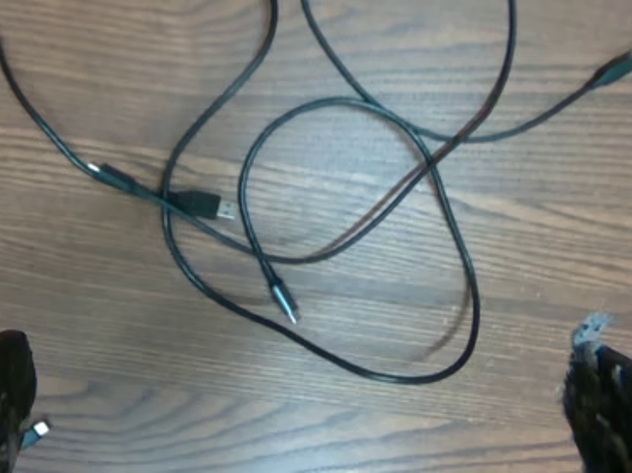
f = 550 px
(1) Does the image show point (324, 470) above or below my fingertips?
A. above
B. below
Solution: B. below
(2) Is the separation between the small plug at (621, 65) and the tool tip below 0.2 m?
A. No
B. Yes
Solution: A. No
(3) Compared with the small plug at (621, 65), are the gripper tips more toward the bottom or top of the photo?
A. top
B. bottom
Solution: B. bottom
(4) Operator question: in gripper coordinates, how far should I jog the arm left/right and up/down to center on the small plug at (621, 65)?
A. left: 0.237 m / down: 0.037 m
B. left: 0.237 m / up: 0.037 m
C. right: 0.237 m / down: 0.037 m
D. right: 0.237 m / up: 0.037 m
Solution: C. right: 0.237 m / down: 0.037 m
